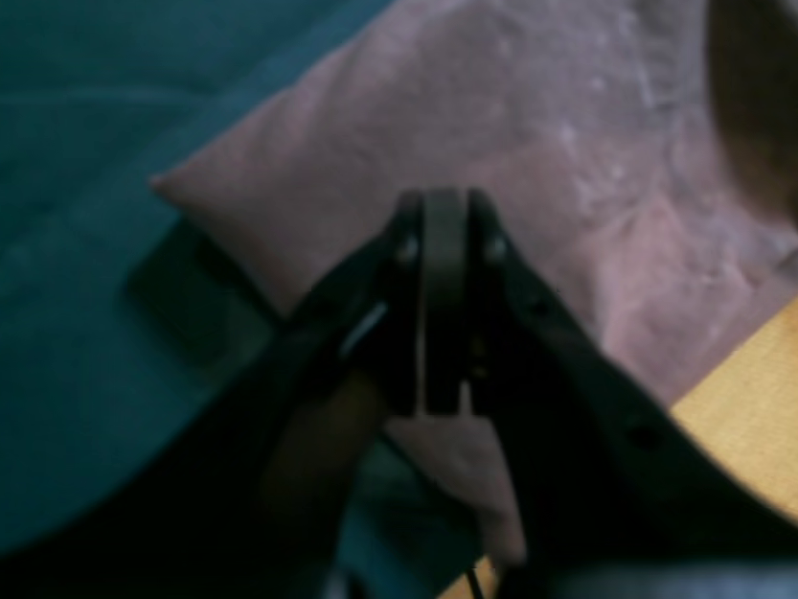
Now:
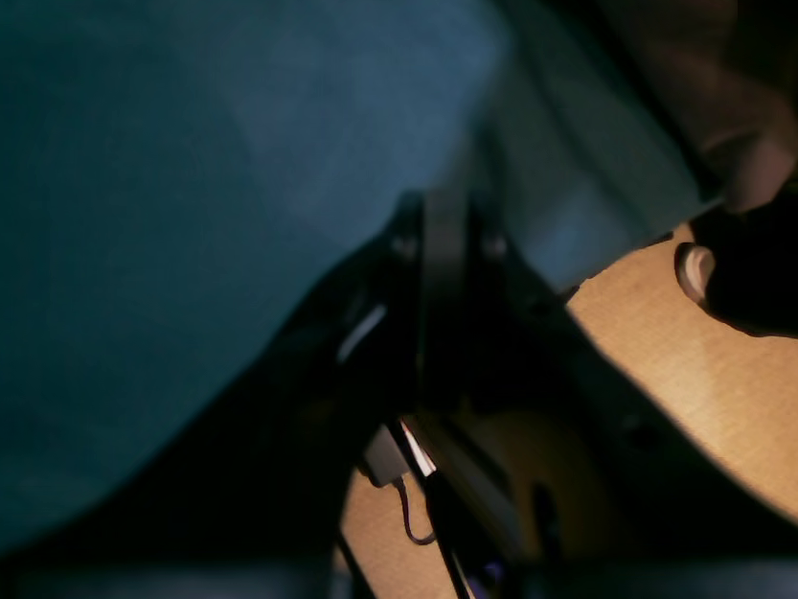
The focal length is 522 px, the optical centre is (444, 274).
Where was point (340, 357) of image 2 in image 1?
on the gripper
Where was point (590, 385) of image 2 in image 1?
on the gripper
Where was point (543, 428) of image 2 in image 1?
on the gripper
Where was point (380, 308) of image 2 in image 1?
on the gripper
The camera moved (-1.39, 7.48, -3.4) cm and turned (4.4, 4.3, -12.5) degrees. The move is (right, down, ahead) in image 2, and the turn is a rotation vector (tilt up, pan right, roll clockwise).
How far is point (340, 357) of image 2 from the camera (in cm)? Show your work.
Match in image 1: it moves with the camera, so can't triangulate
Estimated depth ≈ 7.8 cm
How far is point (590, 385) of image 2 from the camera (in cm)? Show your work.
Match in image 1: it moves with the camera, so can't triangulate
Estimated depth ≈ 6.9 cm
